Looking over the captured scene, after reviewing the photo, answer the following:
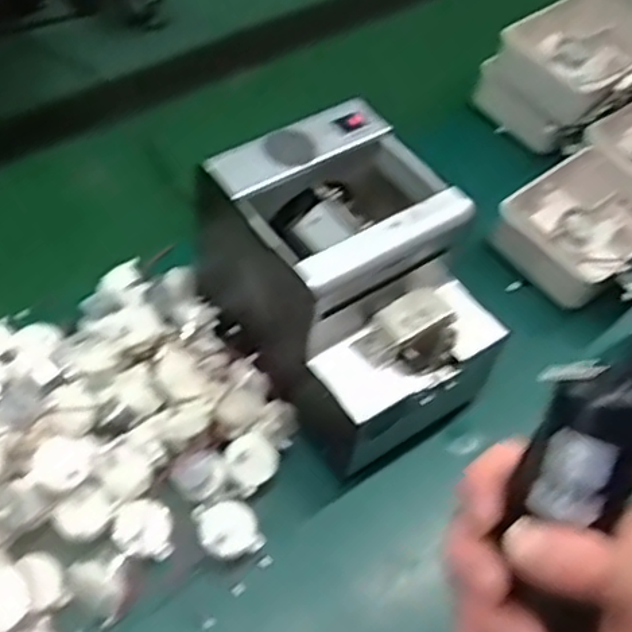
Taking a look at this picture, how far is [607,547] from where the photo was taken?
29.9cm

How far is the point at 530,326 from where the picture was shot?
671mm

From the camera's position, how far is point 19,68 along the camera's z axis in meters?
0.733

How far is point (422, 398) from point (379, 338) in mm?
46

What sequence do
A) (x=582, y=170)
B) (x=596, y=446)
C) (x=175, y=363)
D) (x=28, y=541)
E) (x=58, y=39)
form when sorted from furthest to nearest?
(x=58, y=39)
(x=582, y=170)
(x=175, y=363)
(x=28, y=541)
(x=596, y=446)

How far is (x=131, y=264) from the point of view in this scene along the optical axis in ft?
2.009

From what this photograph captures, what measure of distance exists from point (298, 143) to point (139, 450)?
21.9 cm

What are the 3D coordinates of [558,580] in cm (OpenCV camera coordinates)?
(8.4, 9.2, 29.4)

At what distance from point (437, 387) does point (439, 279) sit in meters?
0.080

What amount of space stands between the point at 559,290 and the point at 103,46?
1.784 feet

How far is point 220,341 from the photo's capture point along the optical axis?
57.5 centimetres

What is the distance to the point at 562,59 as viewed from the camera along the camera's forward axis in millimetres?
717

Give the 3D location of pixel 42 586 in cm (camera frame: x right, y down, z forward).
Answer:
(-15.6, 15.4, 46.8)

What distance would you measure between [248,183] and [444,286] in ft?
0.478

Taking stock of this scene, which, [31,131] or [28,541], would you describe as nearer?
[28,541]

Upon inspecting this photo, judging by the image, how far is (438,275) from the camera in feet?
1.855

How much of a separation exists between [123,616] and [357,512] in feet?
0.547

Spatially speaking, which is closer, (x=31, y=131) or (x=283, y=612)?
(x=283, y=612)

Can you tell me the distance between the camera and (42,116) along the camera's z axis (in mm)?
747

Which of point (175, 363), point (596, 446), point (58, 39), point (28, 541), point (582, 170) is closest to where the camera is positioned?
point (596, 446)

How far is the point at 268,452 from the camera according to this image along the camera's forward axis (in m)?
0.536

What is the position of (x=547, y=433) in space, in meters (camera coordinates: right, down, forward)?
(0.084, 0.043, 0.307)

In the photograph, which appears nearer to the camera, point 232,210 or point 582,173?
point 232,210
